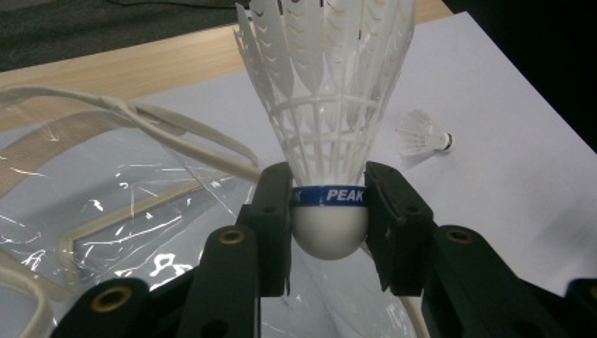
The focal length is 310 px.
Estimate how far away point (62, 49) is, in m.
1.107
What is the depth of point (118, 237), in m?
0.307
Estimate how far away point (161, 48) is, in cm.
42.9
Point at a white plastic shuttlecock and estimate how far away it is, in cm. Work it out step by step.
Location: (421, 137)
Edge pixels: (398, 134), (441, 129)
Apparent size = √((441 - 398)² + (134 - 129)²) = 43 px
Actual size ≈ 5.7 cm
Distance from the camera = focal length · actual size / apparent size = 310 · 5.7 / 43 = 41.1 cm
